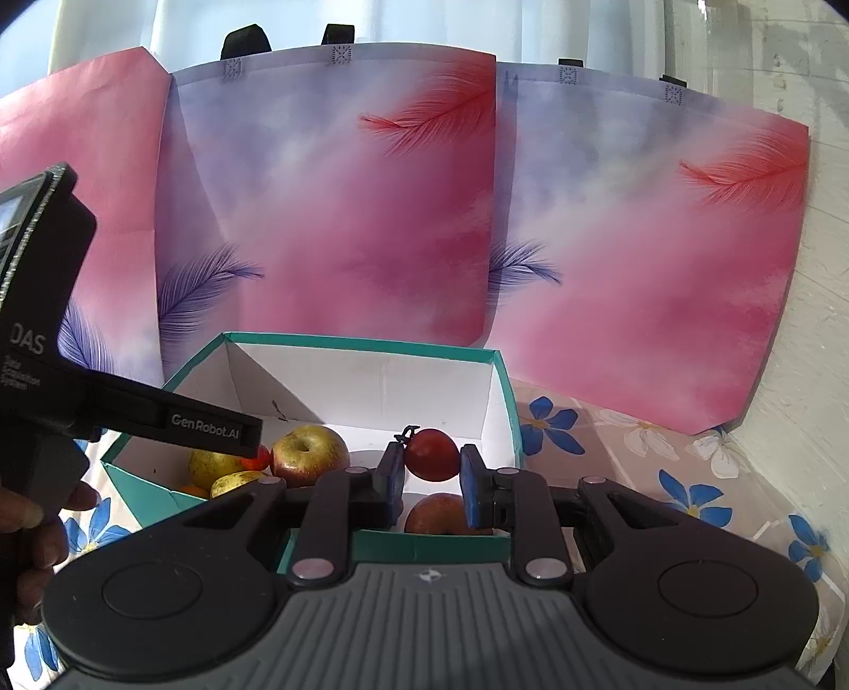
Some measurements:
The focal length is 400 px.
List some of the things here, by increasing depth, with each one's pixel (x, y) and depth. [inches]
brown round fruit: [439, 514], 10.1 in
yellow fruit: [228, 483], 10.3 in
yellow fruit: [205, 467], 11.0 in
red and yellow apple: [301, 456], 11.7 in
green and white box: [367, 391], 15.4 in

